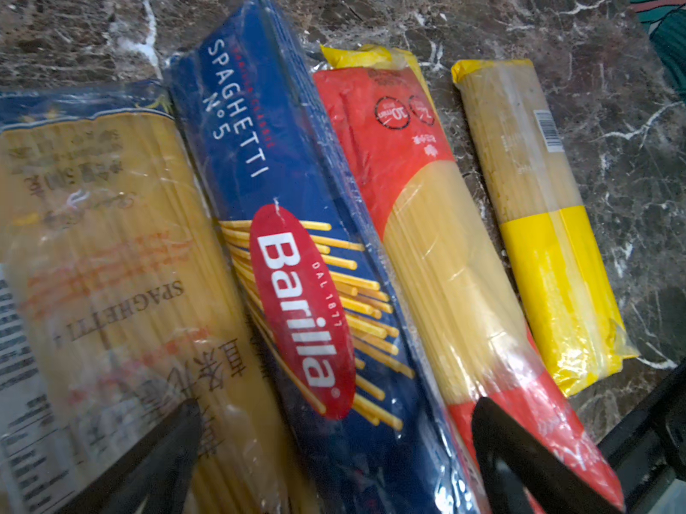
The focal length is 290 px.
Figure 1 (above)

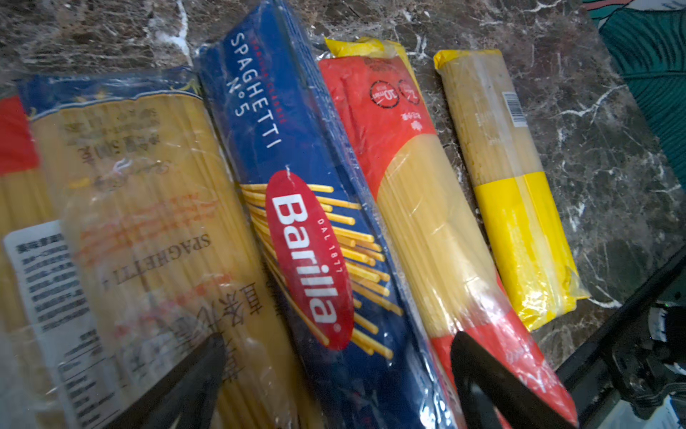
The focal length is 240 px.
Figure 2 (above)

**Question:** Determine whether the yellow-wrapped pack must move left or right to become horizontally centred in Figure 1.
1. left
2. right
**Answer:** 1. left

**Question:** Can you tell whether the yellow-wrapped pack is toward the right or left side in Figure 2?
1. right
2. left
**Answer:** 1. right

